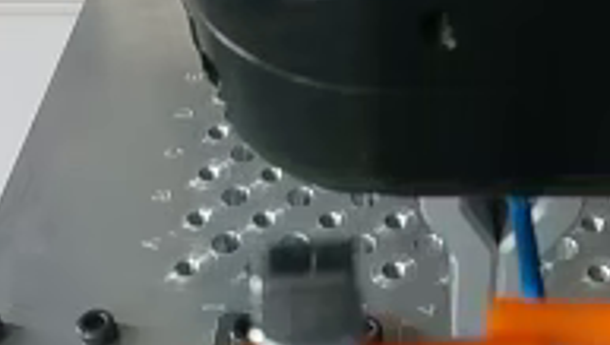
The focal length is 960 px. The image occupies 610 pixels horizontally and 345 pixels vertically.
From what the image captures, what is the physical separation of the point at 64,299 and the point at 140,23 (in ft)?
0.441

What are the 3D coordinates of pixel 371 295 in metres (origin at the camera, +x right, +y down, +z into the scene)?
(0.019, 0.035, 0.270)

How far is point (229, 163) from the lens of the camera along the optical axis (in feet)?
1.034

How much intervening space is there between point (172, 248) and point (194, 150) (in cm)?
4.4

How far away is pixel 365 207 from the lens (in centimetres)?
29.6

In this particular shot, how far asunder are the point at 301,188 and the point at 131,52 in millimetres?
98

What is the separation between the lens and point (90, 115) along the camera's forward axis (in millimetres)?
338

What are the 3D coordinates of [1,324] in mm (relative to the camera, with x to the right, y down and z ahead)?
(-82, 42, 271)

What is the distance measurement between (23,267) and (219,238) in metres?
0.056

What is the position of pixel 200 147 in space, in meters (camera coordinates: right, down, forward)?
(-0.034, -0.008, 0.322)

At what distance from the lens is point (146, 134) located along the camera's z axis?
0.329 meters

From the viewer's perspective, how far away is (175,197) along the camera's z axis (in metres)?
0.305

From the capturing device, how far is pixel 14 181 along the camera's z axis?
1.035 ft

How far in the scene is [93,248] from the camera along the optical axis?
0.957ft

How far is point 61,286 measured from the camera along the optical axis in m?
0.281

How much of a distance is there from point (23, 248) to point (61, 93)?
0.240 feet

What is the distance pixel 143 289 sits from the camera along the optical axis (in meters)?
0.278

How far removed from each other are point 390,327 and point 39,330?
9.6 cm
